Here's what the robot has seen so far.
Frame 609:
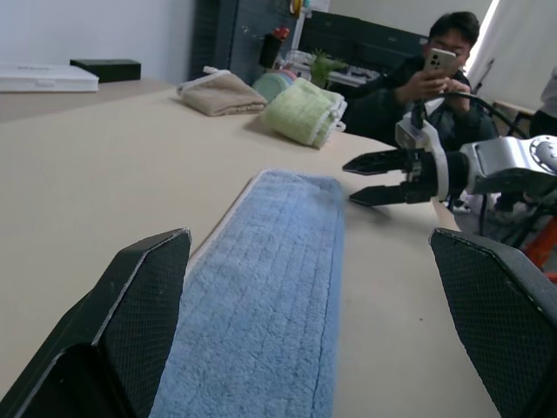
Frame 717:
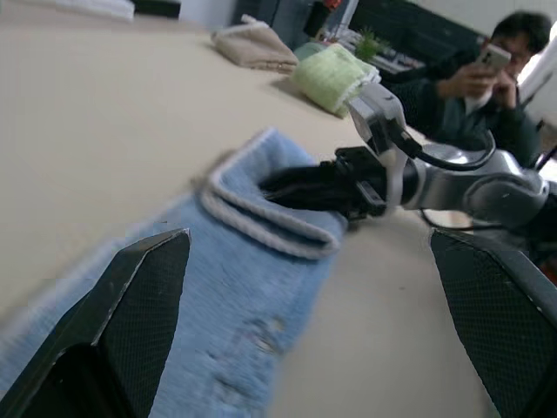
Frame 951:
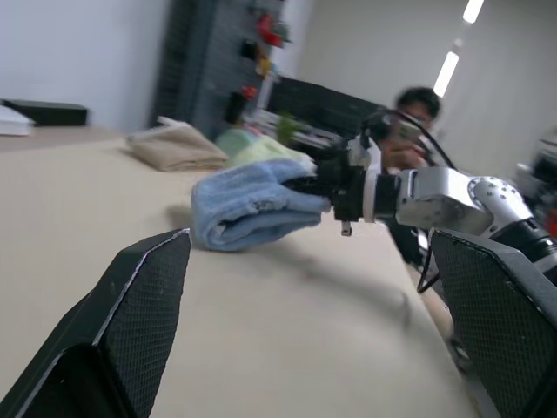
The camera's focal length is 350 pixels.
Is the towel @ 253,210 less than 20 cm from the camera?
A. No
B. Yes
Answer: A
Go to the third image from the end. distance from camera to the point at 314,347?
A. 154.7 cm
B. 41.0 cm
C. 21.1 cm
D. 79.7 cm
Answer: C
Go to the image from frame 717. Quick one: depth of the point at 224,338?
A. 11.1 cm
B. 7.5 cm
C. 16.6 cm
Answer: C
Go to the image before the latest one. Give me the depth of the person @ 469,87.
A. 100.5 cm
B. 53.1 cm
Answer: A
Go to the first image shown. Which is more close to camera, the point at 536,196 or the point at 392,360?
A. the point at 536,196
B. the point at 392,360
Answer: B
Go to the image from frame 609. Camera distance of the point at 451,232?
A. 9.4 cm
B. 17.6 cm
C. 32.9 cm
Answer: A
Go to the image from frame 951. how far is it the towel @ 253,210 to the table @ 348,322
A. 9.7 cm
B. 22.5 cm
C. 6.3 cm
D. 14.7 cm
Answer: D
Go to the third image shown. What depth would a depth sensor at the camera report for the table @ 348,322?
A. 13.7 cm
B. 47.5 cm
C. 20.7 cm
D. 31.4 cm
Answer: D
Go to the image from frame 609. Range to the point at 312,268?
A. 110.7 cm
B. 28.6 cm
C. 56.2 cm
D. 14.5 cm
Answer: B
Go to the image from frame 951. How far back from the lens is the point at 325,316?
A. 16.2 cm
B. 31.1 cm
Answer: B
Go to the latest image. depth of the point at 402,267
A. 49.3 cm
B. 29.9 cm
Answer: A
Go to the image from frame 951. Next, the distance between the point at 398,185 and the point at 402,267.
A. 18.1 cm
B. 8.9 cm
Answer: A
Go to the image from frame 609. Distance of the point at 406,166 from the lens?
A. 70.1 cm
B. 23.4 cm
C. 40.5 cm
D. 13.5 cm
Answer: C
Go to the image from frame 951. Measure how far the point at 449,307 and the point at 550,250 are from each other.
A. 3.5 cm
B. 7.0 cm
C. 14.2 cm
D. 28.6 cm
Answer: D
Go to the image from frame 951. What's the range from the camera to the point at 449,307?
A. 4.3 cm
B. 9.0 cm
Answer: B
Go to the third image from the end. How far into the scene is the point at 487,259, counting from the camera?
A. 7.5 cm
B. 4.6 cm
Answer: A
